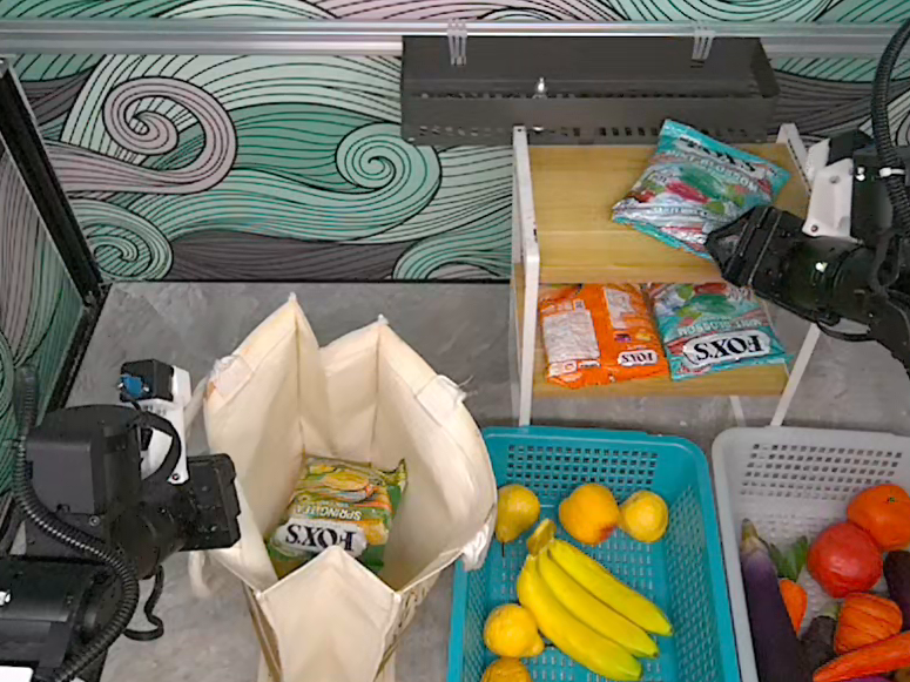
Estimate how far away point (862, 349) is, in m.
1.173
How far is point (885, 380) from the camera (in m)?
1.135
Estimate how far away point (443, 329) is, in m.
1.196
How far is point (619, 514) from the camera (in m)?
0.947
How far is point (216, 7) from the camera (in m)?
0.960
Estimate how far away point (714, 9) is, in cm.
96.3
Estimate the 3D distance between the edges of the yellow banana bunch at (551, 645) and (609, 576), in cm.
9.4
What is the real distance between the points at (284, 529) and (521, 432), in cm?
27.7
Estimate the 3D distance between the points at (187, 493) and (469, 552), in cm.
22.6
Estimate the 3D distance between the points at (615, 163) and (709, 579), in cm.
43.4
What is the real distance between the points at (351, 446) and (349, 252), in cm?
35.5
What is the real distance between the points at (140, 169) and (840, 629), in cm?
100.1
